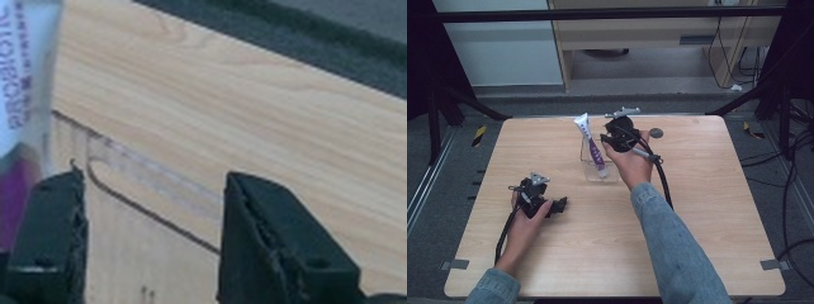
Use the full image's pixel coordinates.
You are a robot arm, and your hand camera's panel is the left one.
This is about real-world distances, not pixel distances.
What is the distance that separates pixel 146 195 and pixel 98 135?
0.088 feet

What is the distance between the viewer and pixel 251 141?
329 millimetres

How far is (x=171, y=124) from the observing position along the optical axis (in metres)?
0.33

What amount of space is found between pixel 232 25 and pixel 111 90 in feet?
3.31

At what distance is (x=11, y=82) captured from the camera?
0.14 meters

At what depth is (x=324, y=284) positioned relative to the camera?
0.07 metres

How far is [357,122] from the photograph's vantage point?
34.5 centimetres

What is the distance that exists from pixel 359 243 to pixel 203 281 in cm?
12.8

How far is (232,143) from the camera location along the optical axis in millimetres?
325

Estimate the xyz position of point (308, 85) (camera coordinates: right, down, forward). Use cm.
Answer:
(5.9, -3.9, 36.0)

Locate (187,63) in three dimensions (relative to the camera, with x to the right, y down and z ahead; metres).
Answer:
(-0.011, -0.054, 0.362)

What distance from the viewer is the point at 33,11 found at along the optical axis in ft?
0.45

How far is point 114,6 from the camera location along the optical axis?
38.9cm

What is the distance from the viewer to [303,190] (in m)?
0.31

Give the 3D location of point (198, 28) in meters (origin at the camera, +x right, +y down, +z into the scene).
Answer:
(-0.005, -0.079, 0.383)

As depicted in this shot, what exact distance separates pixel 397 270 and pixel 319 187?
0.179ft

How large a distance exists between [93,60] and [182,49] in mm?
55
